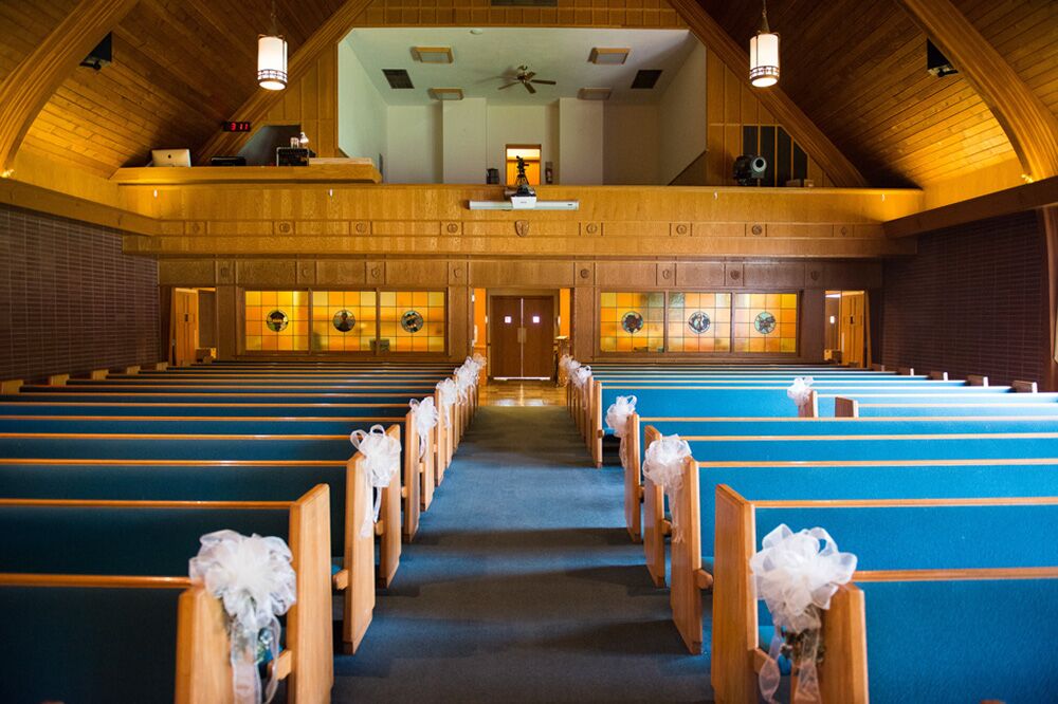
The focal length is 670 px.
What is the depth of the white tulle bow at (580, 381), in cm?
700.2
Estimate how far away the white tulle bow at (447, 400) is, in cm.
527.3
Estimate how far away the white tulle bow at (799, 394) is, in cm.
519.9
